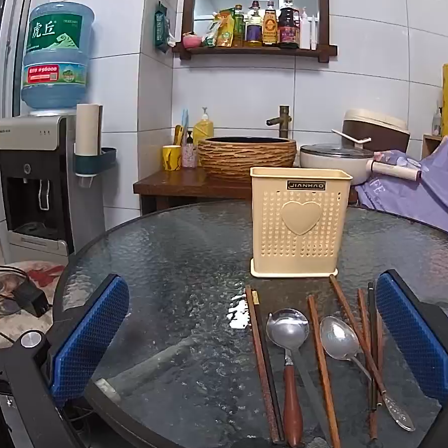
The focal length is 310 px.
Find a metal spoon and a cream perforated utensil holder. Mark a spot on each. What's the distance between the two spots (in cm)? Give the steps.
Metal spoon: pixel (342, 340), depth ≈ 27.7 cm
Cream perforated utensil holder: pixel (300, 230), depth ≈ 43.1 cm
Offset in the image plane ≈ 9.8 cm
Depth offset = 43.1 - 27.7 = 15.4 cm
Straight-line distance = √(offset in the image plane² + depth offset²) = √(9.8² + 15.4²) = 18.3 cm
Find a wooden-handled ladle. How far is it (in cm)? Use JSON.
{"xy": [287, 330], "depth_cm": 30.0}
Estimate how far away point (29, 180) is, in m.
0.860
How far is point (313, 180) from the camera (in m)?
0.413
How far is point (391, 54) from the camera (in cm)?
134.4
